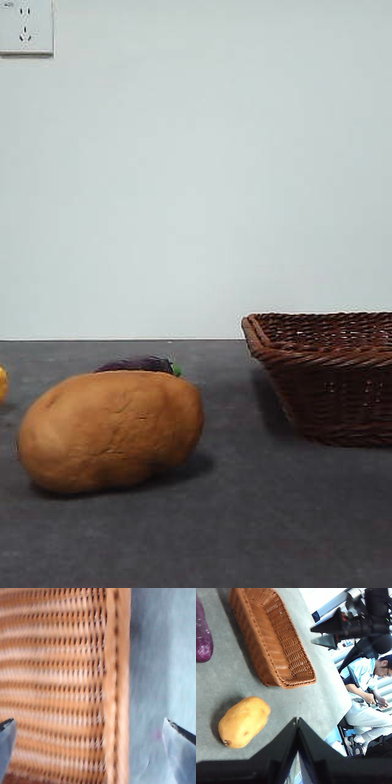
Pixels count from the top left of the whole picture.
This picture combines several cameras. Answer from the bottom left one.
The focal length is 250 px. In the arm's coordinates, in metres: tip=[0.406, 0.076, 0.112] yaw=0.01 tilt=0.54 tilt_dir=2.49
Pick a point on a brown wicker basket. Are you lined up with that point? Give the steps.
Brown wicker basket: at (50, 654)
Where the gripper would land: (119, 711)
Offset right in the image ≈ -0.082 m
Offset up in the image ≈ 0.041 m
Image right, in the arm's axes = (cos(yaw), sin(yaw)) = (cos(0.01), sin(0.01)) = (1.000, 0.010)
Image up, in the arm's axes = (-sin(yaw), cos(yaw)) = (-0.010, 1.000)
Move = offset right * image right + offset up * image up = -0.082 * (1.000, 0.010) + 0.041 * (-0.010, 1.000) = (-0.082, 0.040) m
Target = tip + move = (0.406, 0.076) + (-0.082, 0.040) = (0.324, 0.116) m
Length of the move = sqrt((-0.082)^2 + 0.040^2) = 0.091 m
Lined up (within 0.02 m)? 0.091 >= 0.02, so no
